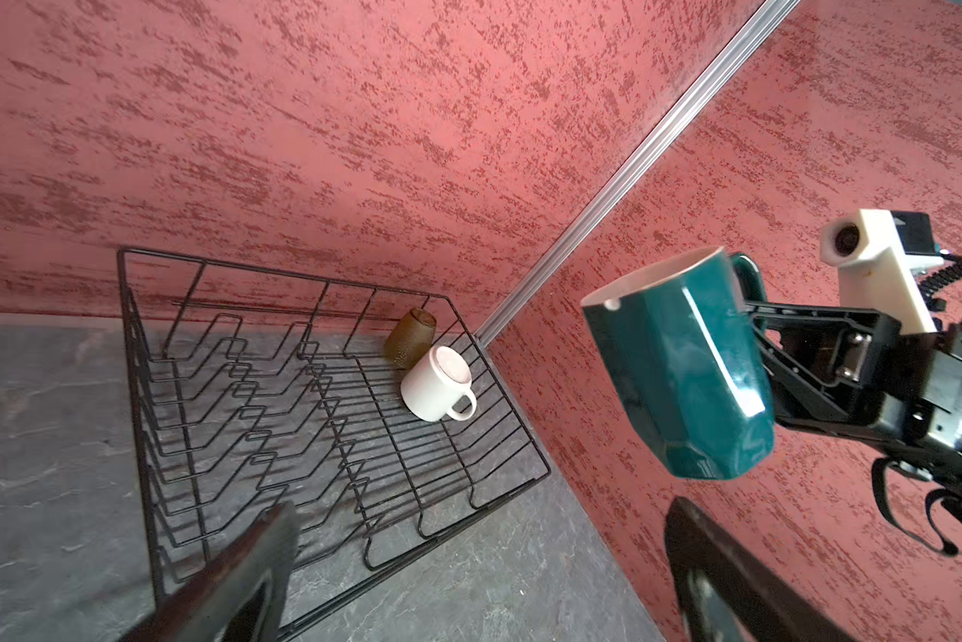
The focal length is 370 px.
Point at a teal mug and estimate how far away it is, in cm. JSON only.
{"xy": [667, 318], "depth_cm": 18.7}
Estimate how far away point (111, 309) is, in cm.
40.7
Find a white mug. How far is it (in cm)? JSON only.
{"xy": [435, 385], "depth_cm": 54.8}
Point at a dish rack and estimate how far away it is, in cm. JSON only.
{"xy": [269, 412], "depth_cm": 44.8}
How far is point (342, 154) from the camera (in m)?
0.425
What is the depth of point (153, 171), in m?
0.342
